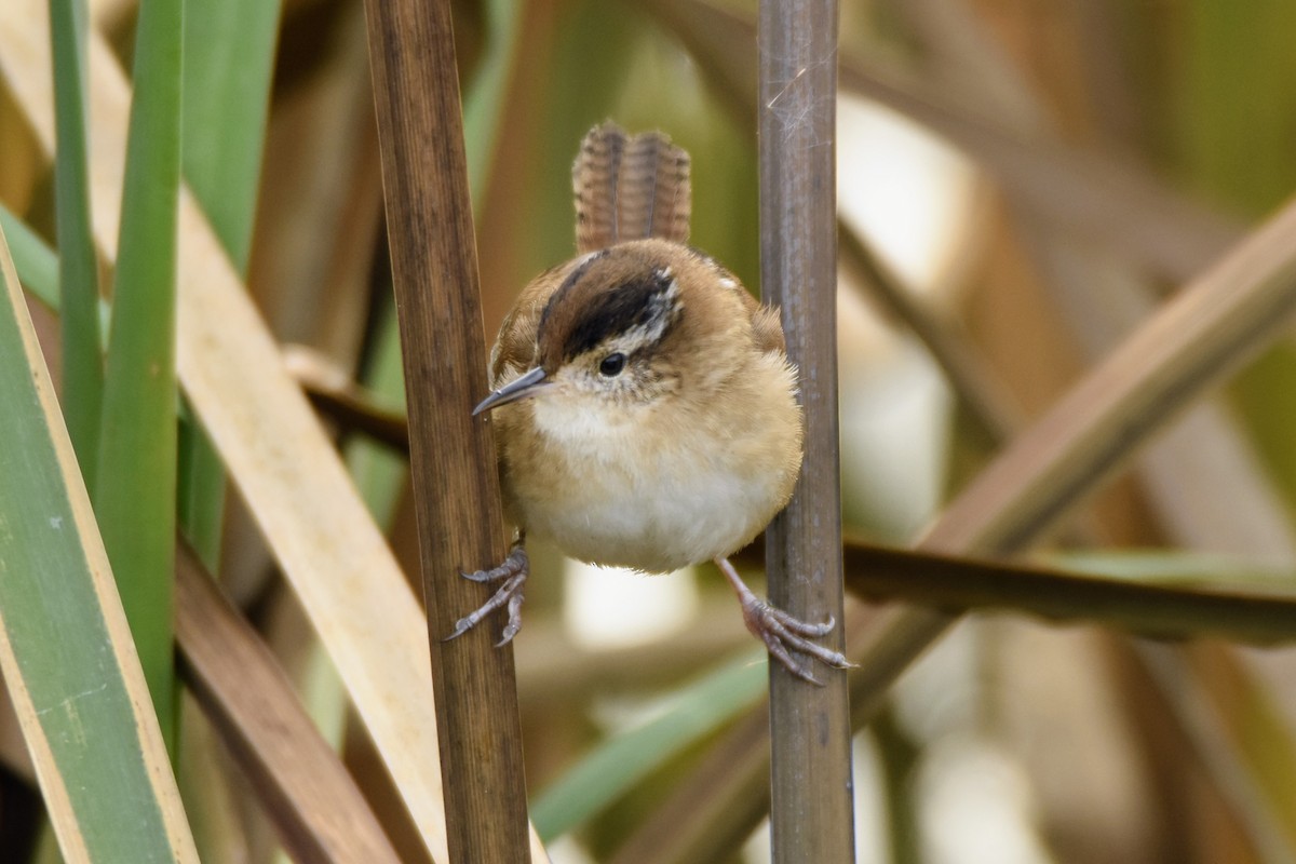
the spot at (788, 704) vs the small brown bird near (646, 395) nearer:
The spot at (788, 704)
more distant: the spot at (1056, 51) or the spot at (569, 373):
The spot at (1056, 51)
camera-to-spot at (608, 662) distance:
44.1 cm
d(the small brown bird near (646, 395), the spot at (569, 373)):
1.4 cm
